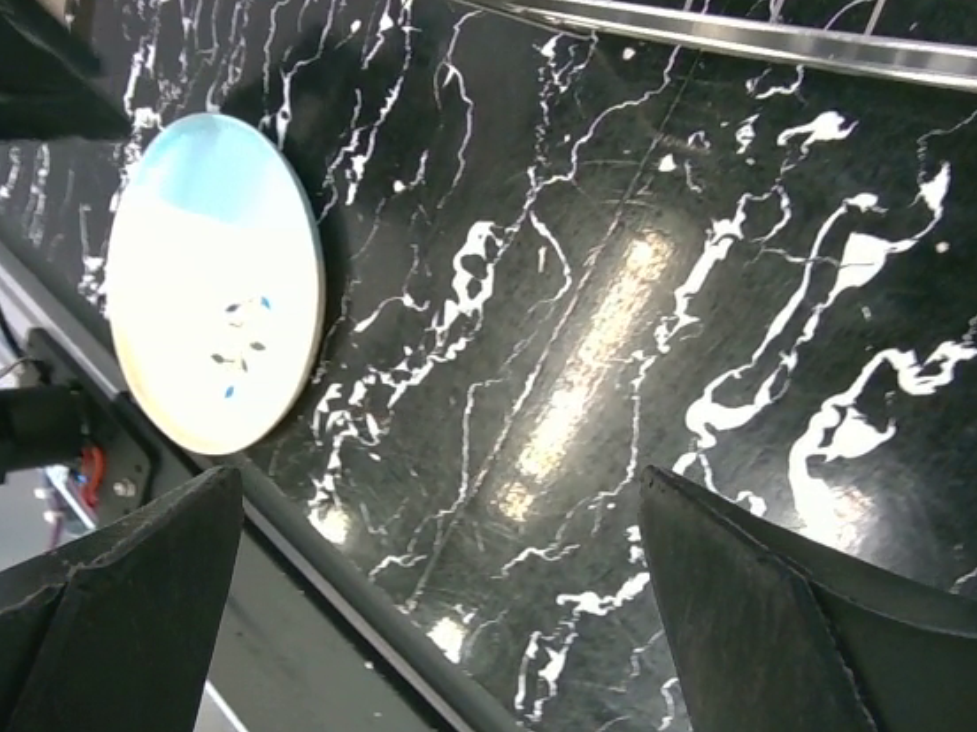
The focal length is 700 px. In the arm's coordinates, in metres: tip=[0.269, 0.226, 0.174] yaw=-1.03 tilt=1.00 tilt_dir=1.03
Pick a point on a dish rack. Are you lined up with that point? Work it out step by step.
Dish rack: pixel (937, 64)
Going straight down, the gripper lands at: (677, 425)
Error right in the image ≈ 0.085 m
Error up in the image ≈ 0.120 m
Image right, in the arm's axes = (cos(yaw), sin(yaw)) = (cos(-1.03), sin(-1.03)) = (0.515, -0.857)
Image up, in the arm's axes = (-sin(yaw), cos(yaw)) = (0.857, 0.515)
Move = error right × image right + error up × image up = 0.085 × (0.515, -0.857) + 0.120 × (0.857, 0.515) = (0.147, -0.011) m
New position = tip + move = (0.269, 0.226) + (0.147, -0.011) = (0.416, 0.215) m
Length of the move = √(0.147² + (-0.011)²) = 0.147 m
Lined up (within 0.02 m)? 0.147 ≥ 0.02, so no
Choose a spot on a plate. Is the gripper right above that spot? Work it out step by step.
Plate: pixel (213, 269)
Going straight down, the gripper lands at: (677, 425)
Error right in the image ≈ -0.284 m
Error up in the image ≈ 0.085 m
Image right, in the arm's axes = (cos(yaw), sin(yaw)) = (cos(-1.03), sin(-1.03)) = (0.515, -0.857)
Image up, in the arm's axes = (-sin(yaw), cos(yaw)) = (0.857, 0.515)
Move = error right × image right + error up × image up = -0.284 × (0.515, -0.857) + 0.085 × (0.857, 0.515) = (-0.073, 0.287) m
New position = tip + move = (0.269, 0.226) + (-0.073, 0.287) = (0.196, 0.513) m
Length of the move = √((-0.073)² + 0.287²) = 0.296 m
Lined up (within 0.02 m)? 0.296 ≥ 0.02, so no
